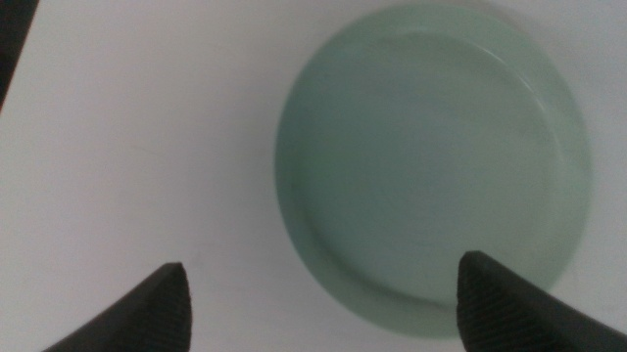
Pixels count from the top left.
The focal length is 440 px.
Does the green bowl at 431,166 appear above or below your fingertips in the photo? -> Above.
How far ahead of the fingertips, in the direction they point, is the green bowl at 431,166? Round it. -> 15cm.
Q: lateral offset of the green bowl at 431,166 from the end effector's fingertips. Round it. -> 7cm to the right.
